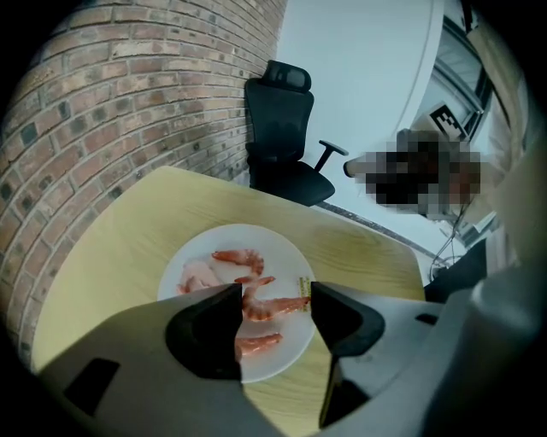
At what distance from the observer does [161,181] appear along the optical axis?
211mm

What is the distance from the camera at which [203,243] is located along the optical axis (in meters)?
0.132

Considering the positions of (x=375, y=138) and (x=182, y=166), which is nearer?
(x=182, y=166)

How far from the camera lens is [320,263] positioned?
14.7cm

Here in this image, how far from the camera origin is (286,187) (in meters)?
0.760

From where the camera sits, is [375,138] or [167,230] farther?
[375,138]

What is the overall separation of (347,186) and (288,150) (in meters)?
0.685

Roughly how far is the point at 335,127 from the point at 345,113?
0.480ft

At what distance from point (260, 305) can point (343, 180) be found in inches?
51.85

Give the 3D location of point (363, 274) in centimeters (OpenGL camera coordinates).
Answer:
(11.6, -7.2, -14.2)

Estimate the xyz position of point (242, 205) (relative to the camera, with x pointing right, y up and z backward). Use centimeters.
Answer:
(-5.1, 2.2, -19.3)

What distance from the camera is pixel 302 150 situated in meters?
0.996

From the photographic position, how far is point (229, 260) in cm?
12.7

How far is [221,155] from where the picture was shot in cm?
69.2

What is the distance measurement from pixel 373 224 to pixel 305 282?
1.583 meters

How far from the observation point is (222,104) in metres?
0.499
